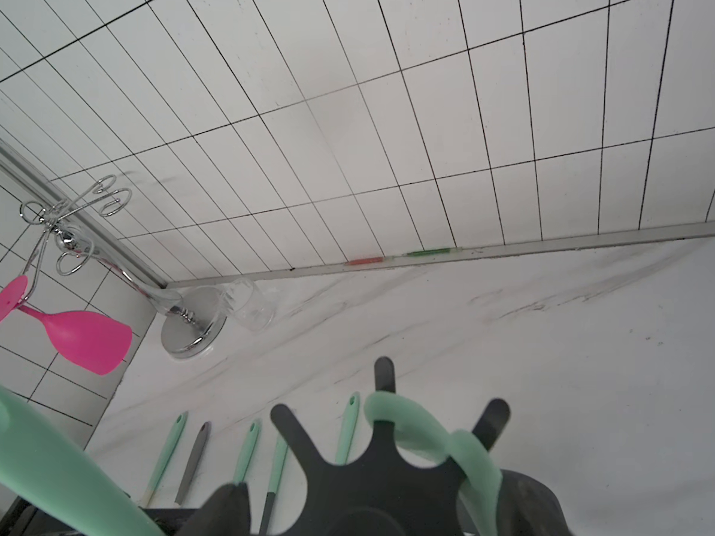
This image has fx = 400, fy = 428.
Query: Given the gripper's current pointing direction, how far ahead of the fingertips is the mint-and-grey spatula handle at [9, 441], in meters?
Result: 0.031 meters or so.
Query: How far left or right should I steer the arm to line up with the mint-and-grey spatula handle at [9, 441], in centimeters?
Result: Probably 11.9 centimeters left.
